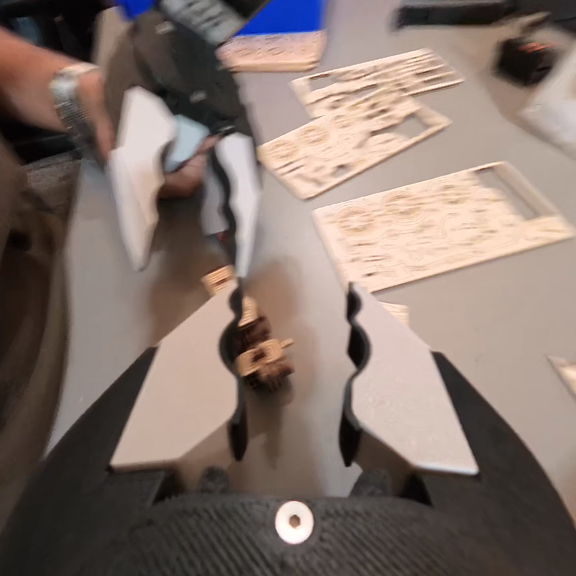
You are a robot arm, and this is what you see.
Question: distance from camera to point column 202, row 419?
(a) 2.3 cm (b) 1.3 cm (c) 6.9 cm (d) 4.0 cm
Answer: c

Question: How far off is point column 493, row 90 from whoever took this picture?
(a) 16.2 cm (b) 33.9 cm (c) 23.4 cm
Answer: b

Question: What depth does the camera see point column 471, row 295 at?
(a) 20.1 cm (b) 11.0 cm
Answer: a

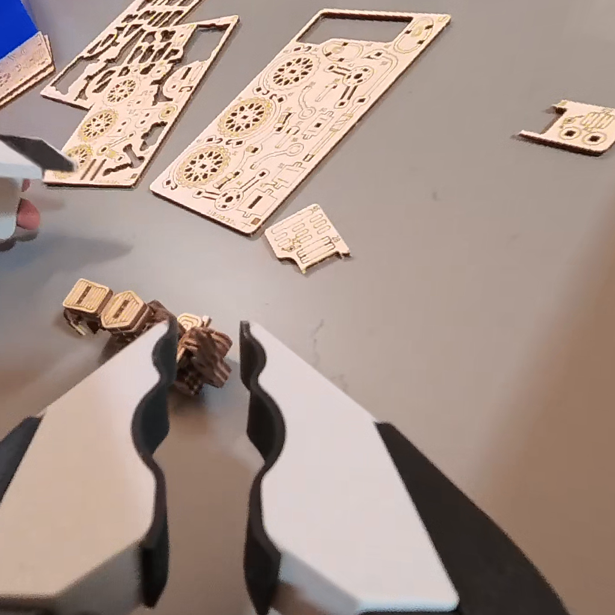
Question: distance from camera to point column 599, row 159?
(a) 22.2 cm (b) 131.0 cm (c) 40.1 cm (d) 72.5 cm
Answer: a

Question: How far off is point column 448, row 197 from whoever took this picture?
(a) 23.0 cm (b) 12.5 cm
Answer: a

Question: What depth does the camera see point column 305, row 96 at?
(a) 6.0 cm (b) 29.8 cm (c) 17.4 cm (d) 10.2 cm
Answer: b

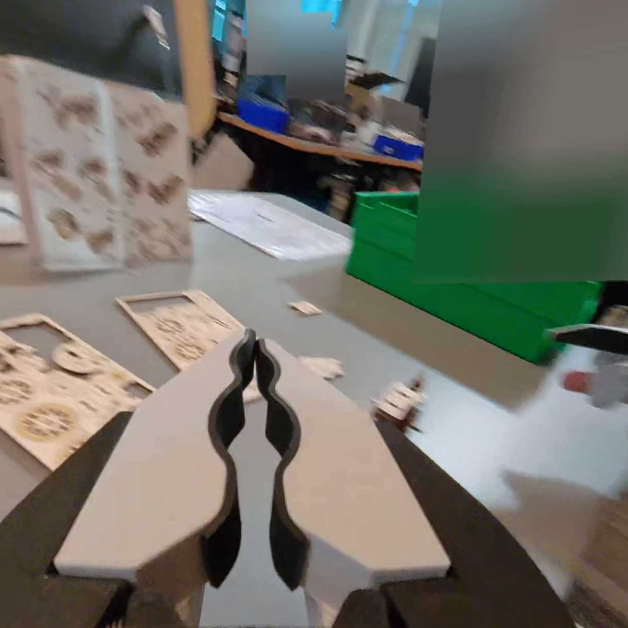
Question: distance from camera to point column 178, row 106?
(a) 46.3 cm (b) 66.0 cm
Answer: a

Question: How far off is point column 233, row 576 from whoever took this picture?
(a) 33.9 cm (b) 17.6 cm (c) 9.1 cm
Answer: b

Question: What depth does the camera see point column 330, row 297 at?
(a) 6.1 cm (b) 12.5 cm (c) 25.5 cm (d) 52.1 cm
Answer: d

